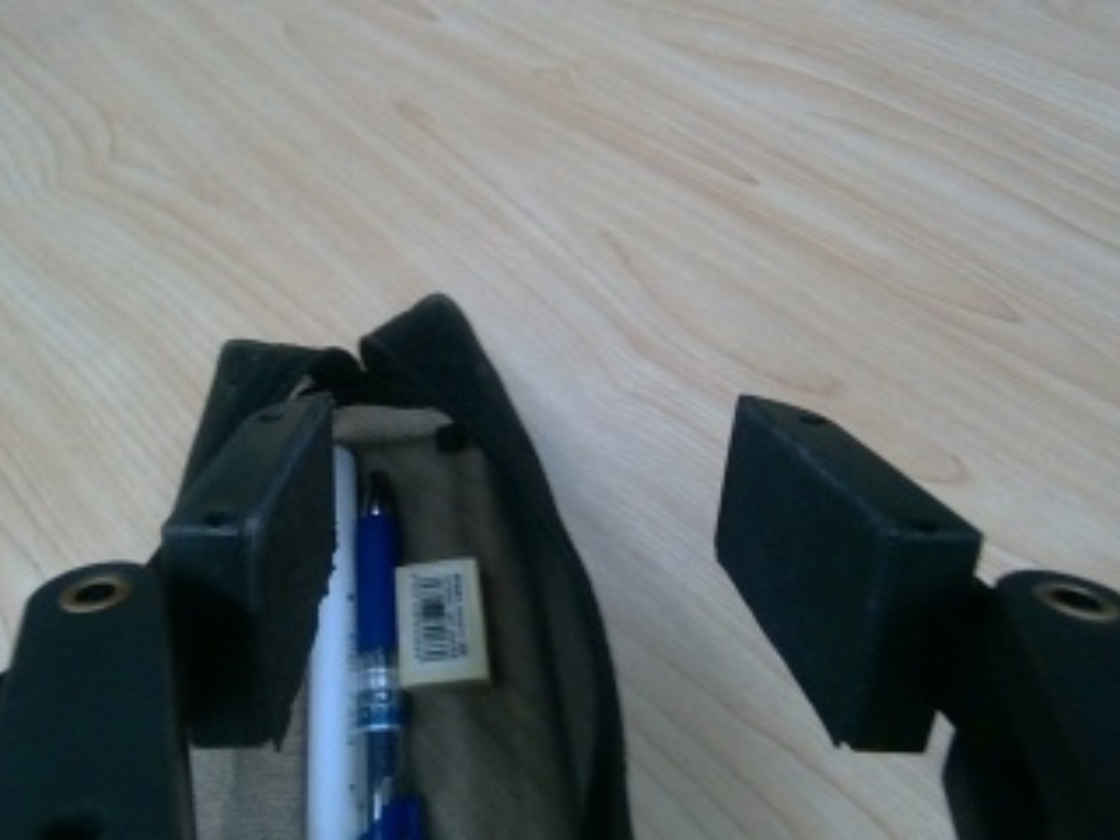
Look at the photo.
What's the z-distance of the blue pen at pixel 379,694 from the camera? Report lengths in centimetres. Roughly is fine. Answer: about 19 cm
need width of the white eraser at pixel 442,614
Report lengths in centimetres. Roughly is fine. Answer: about 2 cm
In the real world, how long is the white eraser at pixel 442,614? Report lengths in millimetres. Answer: about 34 mm
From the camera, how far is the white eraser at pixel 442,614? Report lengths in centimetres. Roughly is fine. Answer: about 21 cm
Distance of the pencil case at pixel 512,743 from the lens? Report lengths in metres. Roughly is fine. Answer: about 0.19 m
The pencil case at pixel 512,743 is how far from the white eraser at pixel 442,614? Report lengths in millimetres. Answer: about 38 mm
